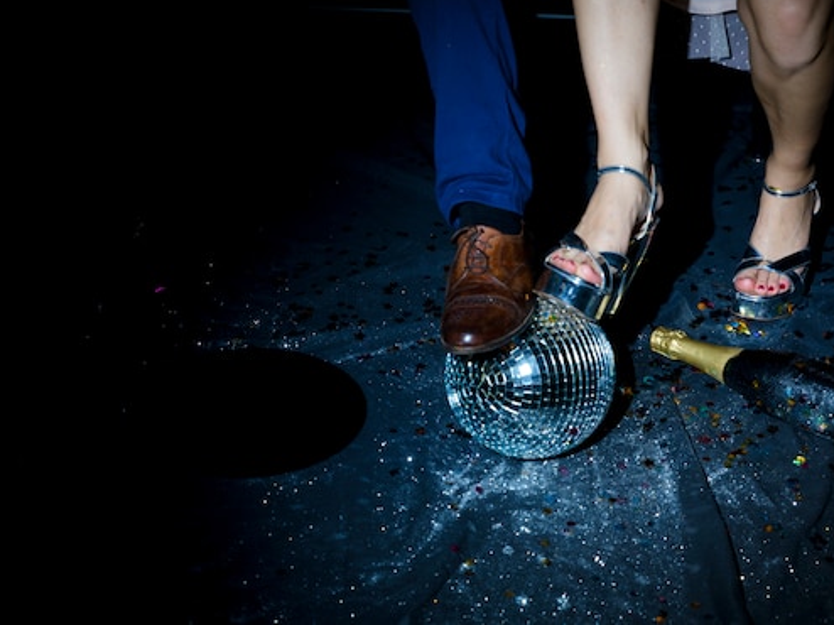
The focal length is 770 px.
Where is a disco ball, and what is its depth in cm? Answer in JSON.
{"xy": [536, 385], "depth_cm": 81.9}
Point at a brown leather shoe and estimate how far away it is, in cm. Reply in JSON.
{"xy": [487, 291], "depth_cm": 88.8}
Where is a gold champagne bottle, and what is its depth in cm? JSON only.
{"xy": [790, 387], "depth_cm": 92.1}
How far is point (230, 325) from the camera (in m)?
1.184
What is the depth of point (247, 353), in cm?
111.8
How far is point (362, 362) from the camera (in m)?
1.108
